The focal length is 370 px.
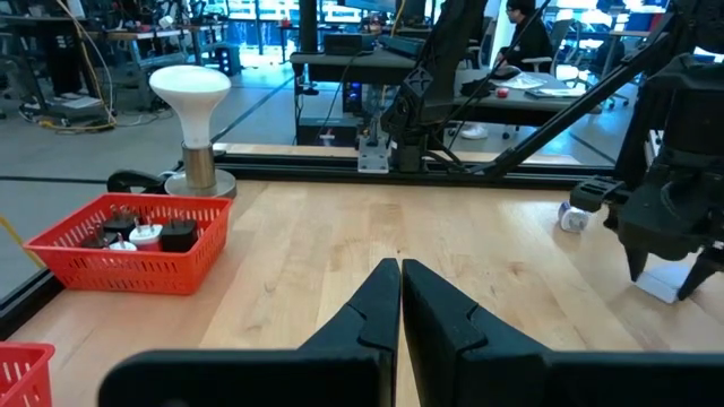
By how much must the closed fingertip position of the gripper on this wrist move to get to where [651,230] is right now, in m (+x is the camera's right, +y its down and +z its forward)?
(0.213, -0.001, 0.174)

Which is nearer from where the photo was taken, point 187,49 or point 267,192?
point 267,192

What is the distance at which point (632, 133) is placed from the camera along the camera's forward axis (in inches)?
22.44

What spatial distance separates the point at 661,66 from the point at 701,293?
32.5 centimetres

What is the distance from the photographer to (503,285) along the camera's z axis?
0.382 metres

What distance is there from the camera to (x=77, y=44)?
339.4cm

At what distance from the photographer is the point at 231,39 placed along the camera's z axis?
14.077 ft

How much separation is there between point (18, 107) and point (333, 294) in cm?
470.0

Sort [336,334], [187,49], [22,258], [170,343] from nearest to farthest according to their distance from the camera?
[336,334], [170,343], [22,258], [187,49]

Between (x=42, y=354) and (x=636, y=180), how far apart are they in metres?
0.747

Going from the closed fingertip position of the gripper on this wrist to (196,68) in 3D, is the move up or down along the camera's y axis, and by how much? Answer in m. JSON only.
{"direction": "up", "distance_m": 0.195}

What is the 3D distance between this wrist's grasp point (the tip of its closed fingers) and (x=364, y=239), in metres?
0.345

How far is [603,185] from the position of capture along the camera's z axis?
386mm

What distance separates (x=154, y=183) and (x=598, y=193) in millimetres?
554

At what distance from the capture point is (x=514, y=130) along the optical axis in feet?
3.102

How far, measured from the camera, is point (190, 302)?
1.131ft

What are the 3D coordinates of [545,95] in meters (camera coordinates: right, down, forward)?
(0.460, -0.285, 0.928)

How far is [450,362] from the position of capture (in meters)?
0.064

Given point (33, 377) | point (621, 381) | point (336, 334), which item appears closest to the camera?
point (621, 381)

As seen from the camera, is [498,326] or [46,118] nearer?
[498,326]

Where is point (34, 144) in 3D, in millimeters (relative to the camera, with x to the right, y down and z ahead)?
(-2751, -528, 3022)

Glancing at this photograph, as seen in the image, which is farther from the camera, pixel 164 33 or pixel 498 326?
pixel 164 33

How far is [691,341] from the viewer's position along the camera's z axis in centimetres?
32.1

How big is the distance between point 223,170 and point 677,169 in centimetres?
57.1

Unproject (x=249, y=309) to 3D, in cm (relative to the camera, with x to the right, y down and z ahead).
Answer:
(-10.7, 9.5, 34.0)

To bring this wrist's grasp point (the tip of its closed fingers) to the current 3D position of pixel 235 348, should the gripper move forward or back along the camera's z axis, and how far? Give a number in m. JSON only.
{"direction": "forward", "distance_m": 0.190}

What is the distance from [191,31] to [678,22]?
446.8 cm
